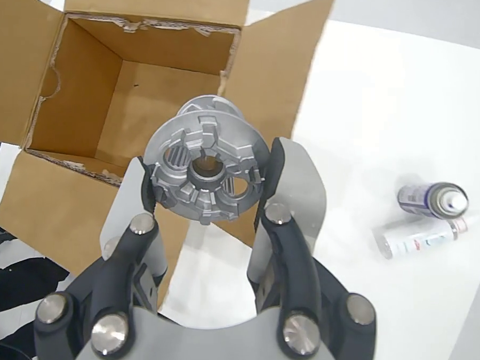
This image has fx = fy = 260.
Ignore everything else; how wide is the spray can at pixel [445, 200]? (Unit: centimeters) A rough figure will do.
~4 cm
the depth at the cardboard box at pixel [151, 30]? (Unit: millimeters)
~385 mm
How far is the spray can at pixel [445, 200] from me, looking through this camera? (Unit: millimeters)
~279 mm
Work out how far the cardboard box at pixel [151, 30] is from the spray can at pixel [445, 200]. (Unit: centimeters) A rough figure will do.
~44 cm
